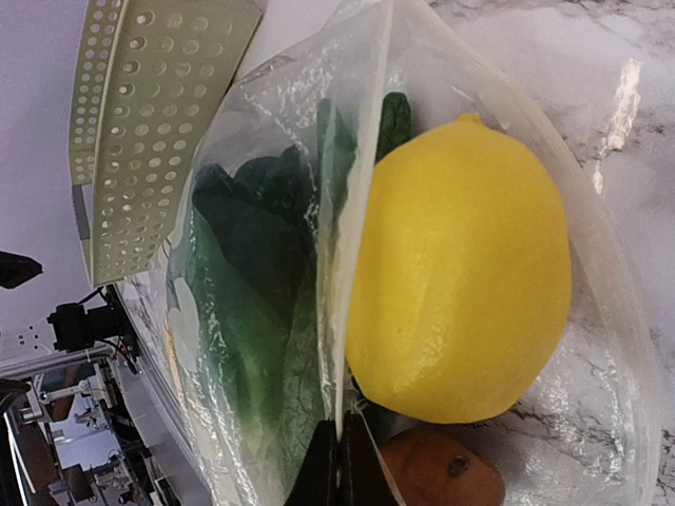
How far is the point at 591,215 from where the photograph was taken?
9.0 centimetres

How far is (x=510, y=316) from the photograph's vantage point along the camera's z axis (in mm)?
72

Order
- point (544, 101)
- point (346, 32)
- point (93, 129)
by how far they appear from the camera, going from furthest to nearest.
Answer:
point (93, 129) → point (346, 32) → point (544, 101)

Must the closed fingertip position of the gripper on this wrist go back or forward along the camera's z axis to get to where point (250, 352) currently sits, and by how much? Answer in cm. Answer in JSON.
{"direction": "forward", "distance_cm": 2.4}

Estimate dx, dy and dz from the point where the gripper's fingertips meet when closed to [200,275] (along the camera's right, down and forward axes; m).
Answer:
(-0.047, -0.043, 0.032)

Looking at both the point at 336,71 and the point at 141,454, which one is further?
the point at 141,454

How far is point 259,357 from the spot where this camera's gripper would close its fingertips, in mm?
37

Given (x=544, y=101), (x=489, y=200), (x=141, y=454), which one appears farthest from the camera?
(x=141, y=454)

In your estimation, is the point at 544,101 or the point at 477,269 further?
the point at 544,101

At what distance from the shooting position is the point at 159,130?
20.7 centimetres

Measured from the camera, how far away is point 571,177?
92 millimetres

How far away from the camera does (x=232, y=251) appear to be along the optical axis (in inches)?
4.99

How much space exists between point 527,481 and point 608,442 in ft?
0.129

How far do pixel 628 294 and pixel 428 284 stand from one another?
0.070 metres

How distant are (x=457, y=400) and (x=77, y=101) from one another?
1.461 ft

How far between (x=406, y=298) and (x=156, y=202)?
244 millimetres

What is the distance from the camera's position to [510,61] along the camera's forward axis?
0.321 ft

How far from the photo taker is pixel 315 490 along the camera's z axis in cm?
6.2

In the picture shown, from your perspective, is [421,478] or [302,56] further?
[302,56]

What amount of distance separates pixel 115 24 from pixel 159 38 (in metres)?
0.183

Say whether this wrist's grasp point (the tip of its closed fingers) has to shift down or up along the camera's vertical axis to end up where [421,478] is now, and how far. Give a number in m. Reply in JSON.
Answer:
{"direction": "down", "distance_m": 0.024}

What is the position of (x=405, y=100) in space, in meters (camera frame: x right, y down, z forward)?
(0.027, -0.053, 0.119)

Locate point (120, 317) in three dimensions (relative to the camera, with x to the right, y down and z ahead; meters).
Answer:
(-0.387, 0.126, 0.595)

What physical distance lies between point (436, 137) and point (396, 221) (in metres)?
0.024

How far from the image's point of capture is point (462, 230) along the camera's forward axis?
0.230ft

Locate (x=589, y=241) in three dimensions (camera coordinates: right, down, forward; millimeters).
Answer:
(79, -3, 91)

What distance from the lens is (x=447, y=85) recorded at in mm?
116
